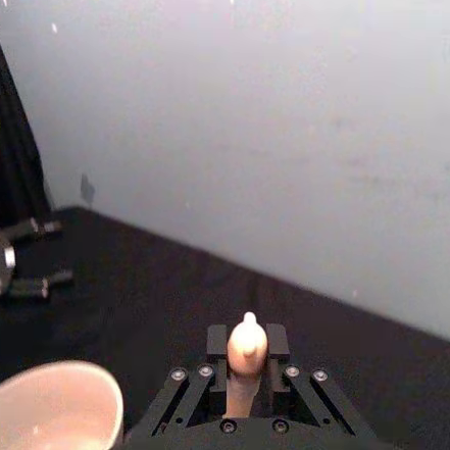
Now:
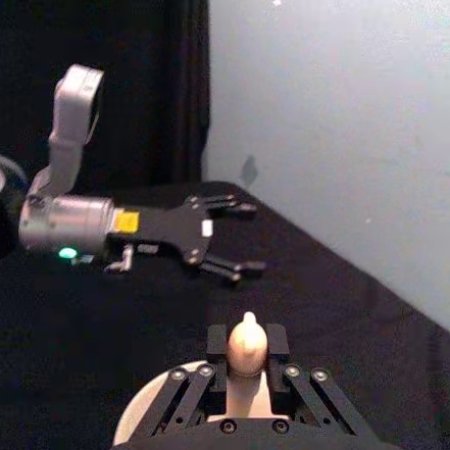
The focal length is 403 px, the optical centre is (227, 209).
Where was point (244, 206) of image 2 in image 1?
[48, 227]
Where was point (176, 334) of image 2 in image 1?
[20, 364]
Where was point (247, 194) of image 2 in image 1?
[89, 211]
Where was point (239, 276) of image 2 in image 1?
[46, 291]
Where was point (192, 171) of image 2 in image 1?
[37, 206]
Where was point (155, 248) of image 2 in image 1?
out of view
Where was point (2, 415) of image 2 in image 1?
out of view
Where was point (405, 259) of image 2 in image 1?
[222, 227]
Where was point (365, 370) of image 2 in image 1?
[196, 331]
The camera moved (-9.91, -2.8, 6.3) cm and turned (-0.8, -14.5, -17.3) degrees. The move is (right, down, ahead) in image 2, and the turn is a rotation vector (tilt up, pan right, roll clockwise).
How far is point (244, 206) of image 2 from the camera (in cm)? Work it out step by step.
In image 1: (48, 227)
Lens distortion: small
With the camera's turn undone = (48, 227) rotated by (0.8, 14.5, 17.3) degrees = (162, 185)
Parallax in x = 162 - 244 = -82 px
Pixels from centre = 162 - 227 = -65 px
Depth = (focal length * move right - pixels from centre * move ahead) / parallax = (403 * (-9.91) - (-65) * 6.3) / (-82) = (-3993.73 - (-409.5)) / (-82) = -3584.23 / (-82) = 43.7 cm
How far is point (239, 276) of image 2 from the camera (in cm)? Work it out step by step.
In image 1: (46, 291)
Lens distortion: small
With the camera's turn undone = (46, 291) rotated by (0.8, 14.5, 17.3) degrees = (143, 241)
Parallax in x = 143 - 239 = -96 px
Pixels from centre = 143 - 227 = -84 px
Depth = (focal length * move right - pixels from centre * move ahead) / parallax = (403 * (-9.91) - (-84) * 6.3) / (-96) = (-3993.73 - (-529.2)) / (-96) = -3464.53 / (-96) = 36.1 cm
